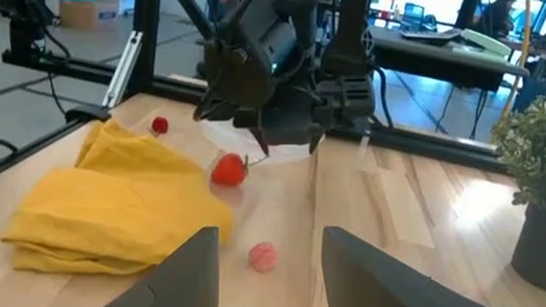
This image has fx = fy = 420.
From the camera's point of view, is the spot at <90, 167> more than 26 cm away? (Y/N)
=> Y.
